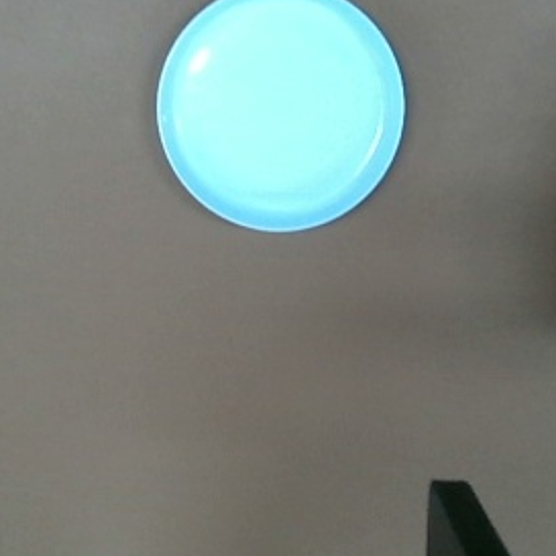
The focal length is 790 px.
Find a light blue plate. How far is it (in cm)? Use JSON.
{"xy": [282, 100], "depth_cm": 60.8}
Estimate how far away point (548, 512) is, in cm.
66.4
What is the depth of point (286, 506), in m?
0.67
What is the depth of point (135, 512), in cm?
67.2
